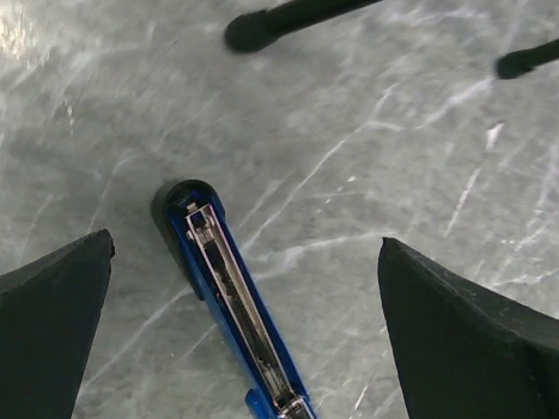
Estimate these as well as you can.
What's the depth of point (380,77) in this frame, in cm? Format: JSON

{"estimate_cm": 28.3}

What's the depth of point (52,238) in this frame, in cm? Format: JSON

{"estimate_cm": 20.4}

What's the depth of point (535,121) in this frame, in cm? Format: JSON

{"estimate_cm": 37.6}

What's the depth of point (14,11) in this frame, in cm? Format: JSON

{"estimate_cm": 17.9}

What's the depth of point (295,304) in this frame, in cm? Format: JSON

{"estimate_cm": 28.4}

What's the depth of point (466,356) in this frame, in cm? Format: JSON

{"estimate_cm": 8.7}

